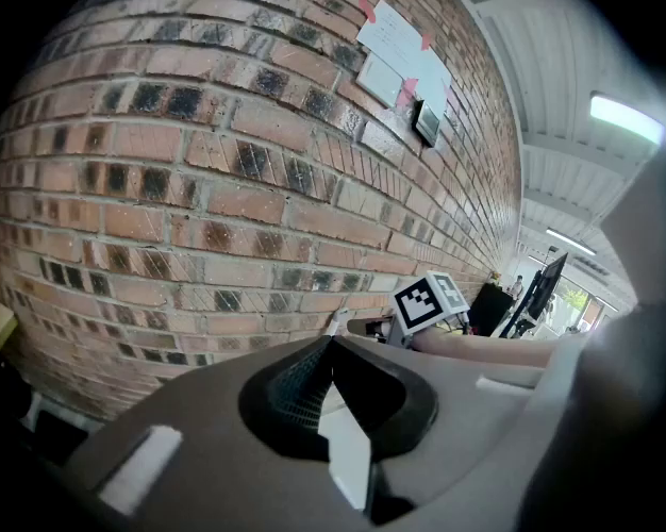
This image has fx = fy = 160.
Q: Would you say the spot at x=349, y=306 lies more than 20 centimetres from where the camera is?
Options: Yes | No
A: Yes
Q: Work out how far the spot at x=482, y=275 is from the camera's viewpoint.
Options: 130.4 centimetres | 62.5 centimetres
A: 130.4 centimetres
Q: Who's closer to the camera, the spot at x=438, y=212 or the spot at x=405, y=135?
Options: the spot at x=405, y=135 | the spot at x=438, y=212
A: the spot at x=405, y=135
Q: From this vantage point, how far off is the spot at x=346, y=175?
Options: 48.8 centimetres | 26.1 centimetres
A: 26.1 centimetres
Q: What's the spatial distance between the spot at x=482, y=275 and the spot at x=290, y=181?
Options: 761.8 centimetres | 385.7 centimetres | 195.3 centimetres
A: 195.3 centimetres
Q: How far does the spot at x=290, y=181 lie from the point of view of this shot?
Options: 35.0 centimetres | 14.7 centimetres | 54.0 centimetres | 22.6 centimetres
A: 22.6 centimetres
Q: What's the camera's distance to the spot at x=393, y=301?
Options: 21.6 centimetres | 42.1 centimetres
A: 21.6 centimetres
